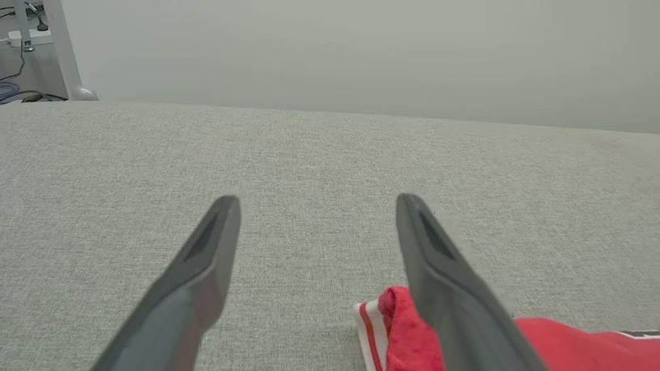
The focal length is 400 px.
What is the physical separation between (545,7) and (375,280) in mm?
546

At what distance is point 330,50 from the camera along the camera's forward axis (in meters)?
0.617

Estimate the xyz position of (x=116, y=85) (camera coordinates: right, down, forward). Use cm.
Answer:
(-36.2, -17.0, 64.2)

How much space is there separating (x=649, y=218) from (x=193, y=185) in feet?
1.207

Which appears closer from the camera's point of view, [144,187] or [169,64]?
[144,187]

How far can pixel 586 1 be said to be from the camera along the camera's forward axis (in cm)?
58.1

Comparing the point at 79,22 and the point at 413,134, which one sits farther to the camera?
the point at 79,22

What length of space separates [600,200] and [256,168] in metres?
0.291

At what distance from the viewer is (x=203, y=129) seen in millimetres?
367

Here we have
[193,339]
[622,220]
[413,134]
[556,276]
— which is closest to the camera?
[193,339]

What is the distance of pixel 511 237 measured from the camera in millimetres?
291

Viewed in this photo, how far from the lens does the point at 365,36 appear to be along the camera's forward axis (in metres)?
0.604

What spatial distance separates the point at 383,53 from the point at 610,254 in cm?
43.4

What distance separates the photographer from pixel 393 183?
1.068ft

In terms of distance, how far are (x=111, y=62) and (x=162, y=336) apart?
68.3 centimetres

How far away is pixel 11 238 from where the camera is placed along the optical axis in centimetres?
23.5

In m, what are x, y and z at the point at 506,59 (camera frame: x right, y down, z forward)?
(0.275, -0.198, 0.633)

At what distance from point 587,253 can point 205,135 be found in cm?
31.8

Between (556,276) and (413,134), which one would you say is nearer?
(556,276)

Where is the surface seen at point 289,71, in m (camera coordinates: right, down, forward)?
(-0.067, -0.185, 0.635)

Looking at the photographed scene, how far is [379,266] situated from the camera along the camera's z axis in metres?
0.254

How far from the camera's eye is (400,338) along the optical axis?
181mm

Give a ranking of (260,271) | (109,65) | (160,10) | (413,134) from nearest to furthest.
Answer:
(260,271) → (413,134) → (160,10) → (109,65)
